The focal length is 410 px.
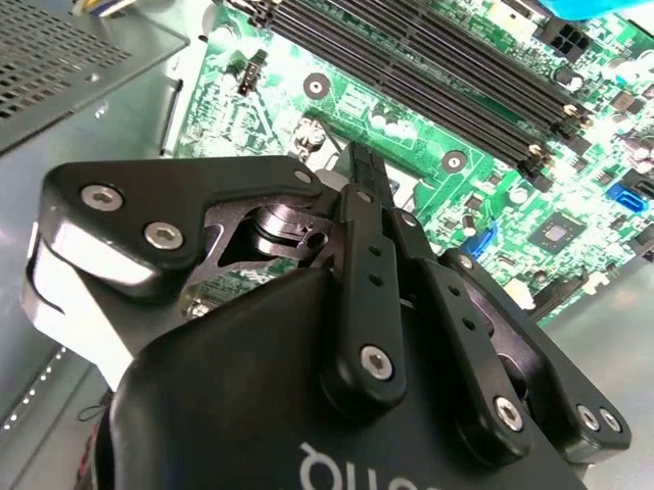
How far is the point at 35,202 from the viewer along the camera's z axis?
0.110 metres

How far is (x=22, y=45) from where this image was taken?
123mm

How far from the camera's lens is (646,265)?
0.219 metres

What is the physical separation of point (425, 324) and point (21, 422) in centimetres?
18.6

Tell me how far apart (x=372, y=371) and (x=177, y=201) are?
0.051 m

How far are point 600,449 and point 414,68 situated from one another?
0.475 feet

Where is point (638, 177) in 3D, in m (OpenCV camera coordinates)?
(0.146, -0.031, 0.186)

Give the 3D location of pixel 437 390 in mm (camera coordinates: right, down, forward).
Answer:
(23, 30, 81)

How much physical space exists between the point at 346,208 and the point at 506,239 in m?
0.139

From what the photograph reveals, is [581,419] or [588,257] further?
[588,257]

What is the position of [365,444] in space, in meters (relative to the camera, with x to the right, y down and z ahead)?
(0.006, 0.032, 0.063)

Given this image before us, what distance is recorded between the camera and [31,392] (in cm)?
17.6

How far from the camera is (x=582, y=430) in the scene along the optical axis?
0.086 m

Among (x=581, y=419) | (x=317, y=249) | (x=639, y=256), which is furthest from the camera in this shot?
(x=639, y=256)

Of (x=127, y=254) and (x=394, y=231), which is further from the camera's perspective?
(x=394, y=231)

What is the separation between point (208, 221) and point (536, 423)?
91 mm

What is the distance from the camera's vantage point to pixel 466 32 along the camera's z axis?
0.159m

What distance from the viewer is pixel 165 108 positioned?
19.5 cm

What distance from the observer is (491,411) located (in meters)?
0.071

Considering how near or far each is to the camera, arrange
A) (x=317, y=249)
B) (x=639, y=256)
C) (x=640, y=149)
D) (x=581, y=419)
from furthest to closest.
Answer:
(x=639, y=256) > (x=640, y=149) > (x=317, y=249) > (x=581, y=419)

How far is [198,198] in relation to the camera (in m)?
0.088

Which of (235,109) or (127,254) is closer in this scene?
(127,254)

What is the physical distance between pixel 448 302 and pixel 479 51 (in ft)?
0.386
